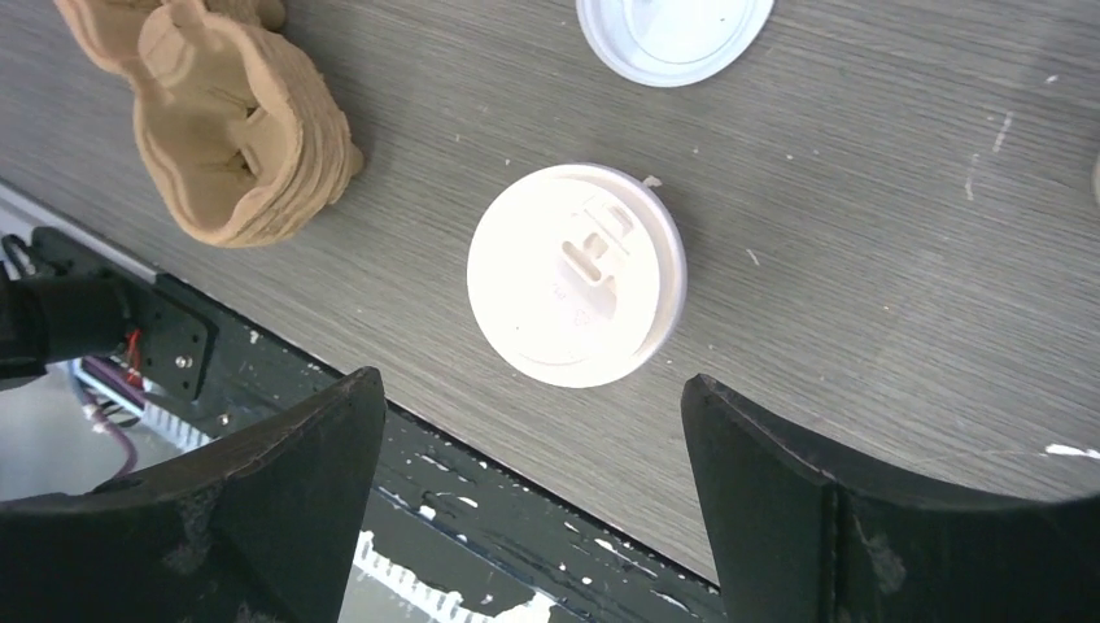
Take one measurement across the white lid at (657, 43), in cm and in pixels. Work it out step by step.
Real span: about 7.6 cm
Edges: (589, 43), (750, 43)
Span in the image = 750 - 589 = 161 px
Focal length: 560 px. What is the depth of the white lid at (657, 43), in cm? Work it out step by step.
Distance = focal length * real span / span in the image = 560 * 7.6 / 161 = 26.4 cm
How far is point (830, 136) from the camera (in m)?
0.265
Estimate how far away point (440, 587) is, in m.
0.382
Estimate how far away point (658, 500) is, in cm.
32.3
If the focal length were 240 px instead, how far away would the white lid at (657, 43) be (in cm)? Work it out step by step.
Distance = focal length * real span / span in the image = 240 * 7.6 / 161 = 11.3 cm
